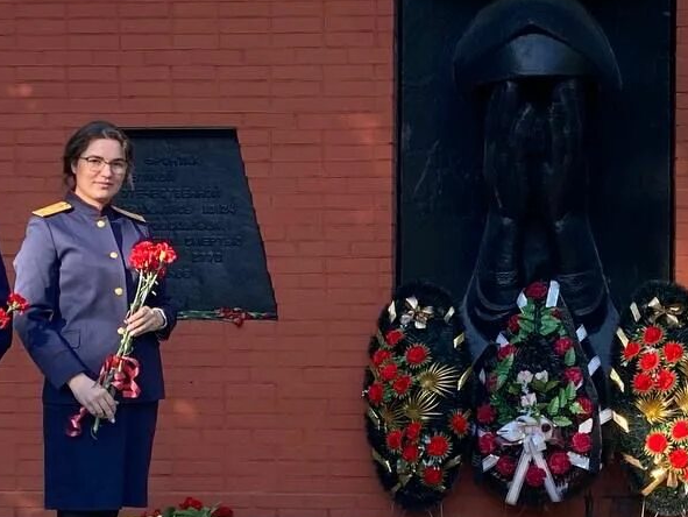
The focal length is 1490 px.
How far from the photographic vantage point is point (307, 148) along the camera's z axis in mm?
7808

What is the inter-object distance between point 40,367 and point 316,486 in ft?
10.4

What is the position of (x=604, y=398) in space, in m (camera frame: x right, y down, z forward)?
(1.31, 0.71, 7.43)

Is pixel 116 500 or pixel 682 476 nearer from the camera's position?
pixel 116 500

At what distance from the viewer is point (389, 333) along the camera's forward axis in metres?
7.53

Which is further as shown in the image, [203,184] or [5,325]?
[203,184]

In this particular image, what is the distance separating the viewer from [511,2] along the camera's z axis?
7.72m

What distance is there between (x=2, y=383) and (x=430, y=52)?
9.26 ft

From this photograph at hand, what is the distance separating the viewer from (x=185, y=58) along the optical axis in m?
7.90

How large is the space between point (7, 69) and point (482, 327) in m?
2.83

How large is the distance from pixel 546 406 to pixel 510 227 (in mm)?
981

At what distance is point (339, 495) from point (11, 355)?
185 centimetres

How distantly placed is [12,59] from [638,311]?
11.5 ft

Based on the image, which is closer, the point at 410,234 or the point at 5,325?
the point at 5,325

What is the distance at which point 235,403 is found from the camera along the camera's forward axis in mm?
7801

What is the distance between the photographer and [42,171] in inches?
314

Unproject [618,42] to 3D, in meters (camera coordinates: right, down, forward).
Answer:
(1.43, -1.12, 7.70)

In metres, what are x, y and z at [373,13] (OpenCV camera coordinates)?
(0.15, -1.26, 7.77)

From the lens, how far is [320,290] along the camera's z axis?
7.77 meters

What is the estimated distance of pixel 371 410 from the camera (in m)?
7.55

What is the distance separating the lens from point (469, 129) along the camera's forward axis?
25.7 feet
